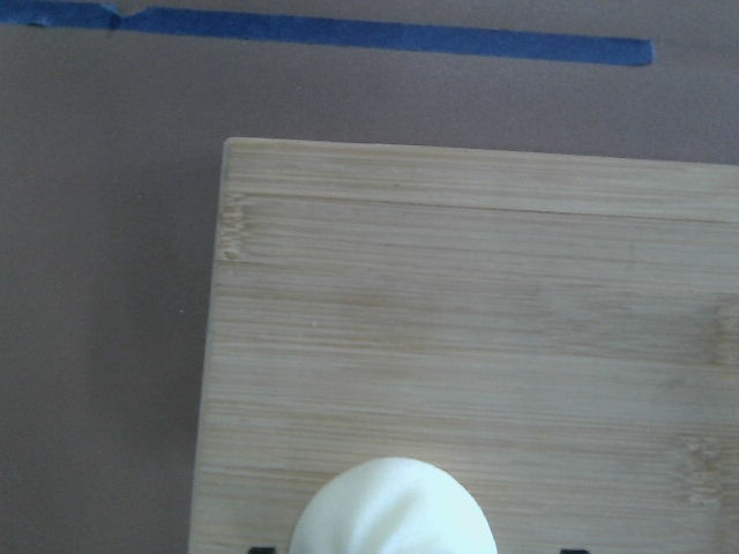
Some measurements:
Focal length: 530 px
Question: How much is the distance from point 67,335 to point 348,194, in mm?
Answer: A straight line from point 67,335 to point 348,194 would be 113 millimeters long.

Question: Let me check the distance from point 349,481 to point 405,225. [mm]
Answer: Measured in 3D, the distance from point 349,481 to point 405,225 is 81 millimeters.

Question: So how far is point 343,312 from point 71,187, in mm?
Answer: The Euclidean distance from point 343,312 to point 71,187 measures 111 millimeters.

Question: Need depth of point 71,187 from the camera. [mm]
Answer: The picture puts point 71,187 at a depth of 194 millimeters.

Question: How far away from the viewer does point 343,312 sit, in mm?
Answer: The picture puts point 343,312 at a depth of 172 millimeters.

